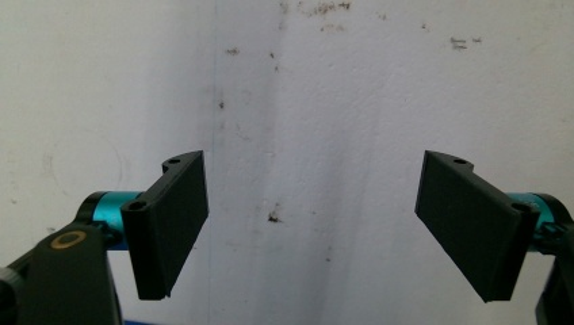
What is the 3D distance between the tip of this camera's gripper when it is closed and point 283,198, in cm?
6.9

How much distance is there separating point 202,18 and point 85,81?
3.33 inches

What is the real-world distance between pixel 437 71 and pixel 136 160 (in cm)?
18.8

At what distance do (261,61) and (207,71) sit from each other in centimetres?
3.3

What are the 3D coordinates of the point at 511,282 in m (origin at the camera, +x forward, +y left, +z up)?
(0.068, -0.052, -0.028)

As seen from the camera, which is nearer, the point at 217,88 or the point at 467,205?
the point at 467,205

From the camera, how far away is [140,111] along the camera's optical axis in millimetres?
182

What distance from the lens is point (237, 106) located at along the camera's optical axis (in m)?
0.175

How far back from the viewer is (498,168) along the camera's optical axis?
16.6 cm

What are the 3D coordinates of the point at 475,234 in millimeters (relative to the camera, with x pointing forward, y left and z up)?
(75, -48, -19)

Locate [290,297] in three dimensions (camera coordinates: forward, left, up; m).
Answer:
(0.190, -0.002, -0.087)

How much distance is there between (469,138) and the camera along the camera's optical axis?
6.50 inches

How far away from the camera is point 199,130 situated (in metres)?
0.180

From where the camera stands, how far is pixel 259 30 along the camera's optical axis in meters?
0.168

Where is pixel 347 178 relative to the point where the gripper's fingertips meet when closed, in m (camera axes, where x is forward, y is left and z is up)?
(0.061, -0.026, -0.002)

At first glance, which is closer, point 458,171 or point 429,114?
point 458,171

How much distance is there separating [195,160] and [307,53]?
10.0 centimetres

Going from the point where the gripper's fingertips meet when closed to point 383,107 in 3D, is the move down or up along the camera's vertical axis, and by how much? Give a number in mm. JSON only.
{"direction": "up", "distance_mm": 39}

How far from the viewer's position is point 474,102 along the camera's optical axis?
16.2cm

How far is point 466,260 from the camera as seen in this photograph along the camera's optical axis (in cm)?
7.8

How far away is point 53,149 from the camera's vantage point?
19.2 cm

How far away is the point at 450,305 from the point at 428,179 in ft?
0.418

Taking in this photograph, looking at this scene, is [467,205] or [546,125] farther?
[546,125]

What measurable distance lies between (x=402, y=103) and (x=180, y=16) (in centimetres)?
13.8

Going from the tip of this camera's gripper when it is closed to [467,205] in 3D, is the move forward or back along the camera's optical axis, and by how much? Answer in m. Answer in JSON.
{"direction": "back", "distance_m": 0.035}
